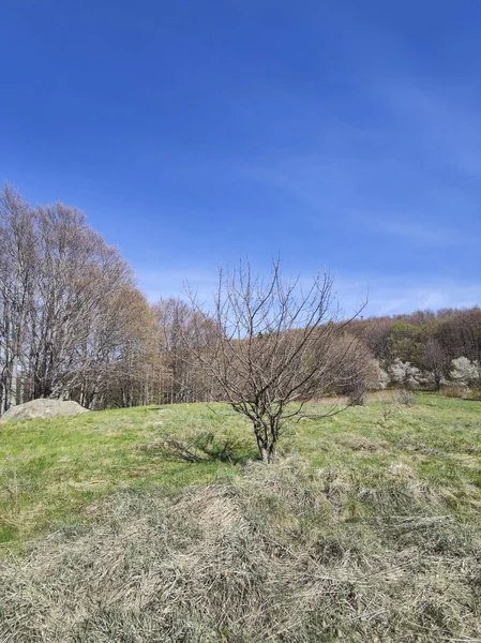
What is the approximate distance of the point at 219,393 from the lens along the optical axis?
613 centimetres

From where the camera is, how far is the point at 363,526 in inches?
138

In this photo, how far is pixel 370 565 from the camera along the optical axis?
274cm

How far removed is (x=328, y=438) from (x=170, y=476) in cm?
356

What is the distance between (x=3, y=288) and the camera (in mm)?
15875

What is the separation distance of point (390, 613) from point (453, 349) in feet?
166

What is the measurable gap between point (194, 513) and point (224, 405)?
30.3 ft

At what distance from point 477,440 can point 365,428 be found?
2.28 m

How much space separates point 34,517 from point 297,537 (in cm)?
325

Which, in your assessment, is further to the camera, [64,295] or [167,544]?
[64,295]

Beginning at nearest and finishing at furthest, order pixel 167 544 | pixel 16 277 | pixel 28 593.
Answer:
pixel 28 593, pixel 167 544, pixel 16 277

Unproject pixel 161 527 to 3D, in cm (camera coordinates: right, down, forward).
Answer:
(-76, 197, 334)

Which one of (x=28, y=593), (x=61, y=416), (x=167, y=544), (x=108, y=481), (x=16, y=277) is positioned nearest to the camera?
(x=28, y=593)

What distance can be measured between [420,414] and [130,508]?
10897mm

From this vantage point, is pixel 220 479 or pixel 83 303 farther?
pixel 83 303

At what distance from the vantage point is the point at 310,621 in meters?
2.28

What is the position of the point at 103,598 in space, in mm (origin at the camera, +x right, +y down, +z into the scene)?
(-968, 1954, 2467)

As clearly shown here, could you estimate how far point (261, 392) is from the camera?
5293 millimetres

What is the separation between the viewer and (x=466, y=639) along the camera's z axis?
2.07 meters

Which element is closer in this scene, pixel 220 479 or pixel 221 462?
pixel 220 479

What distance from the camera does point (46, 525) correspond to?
400 centimetres

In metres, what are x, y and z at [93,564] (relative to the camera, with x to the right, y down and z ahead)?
(-1.18, 1.95, 2.81)

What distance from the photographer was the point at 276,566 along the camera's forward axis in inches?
109
